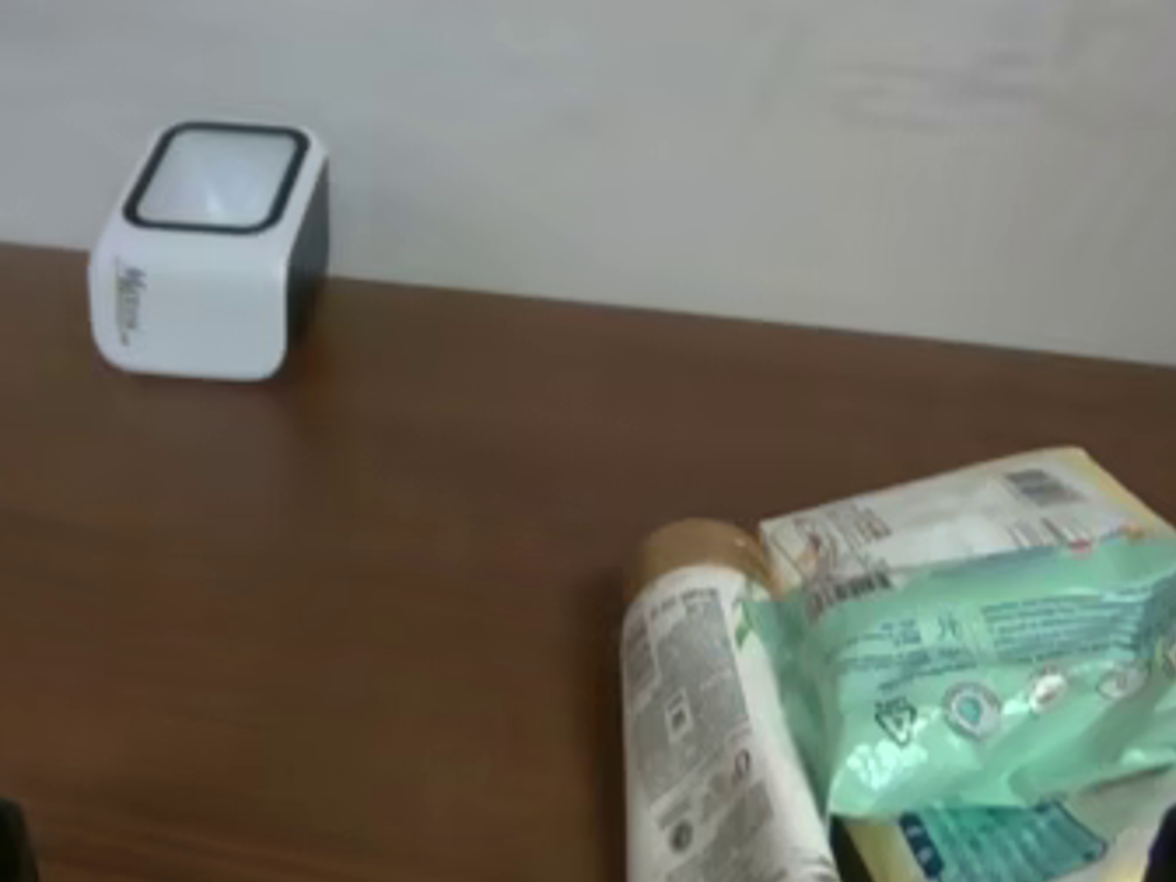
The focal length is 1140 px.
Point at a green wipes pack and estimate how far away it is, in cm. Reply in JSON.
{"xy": [1009, 677], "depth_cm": 25.9}
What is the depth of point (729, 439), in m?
0.515
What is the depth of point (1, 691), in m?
0.347
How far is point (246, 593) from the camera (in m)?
0.398
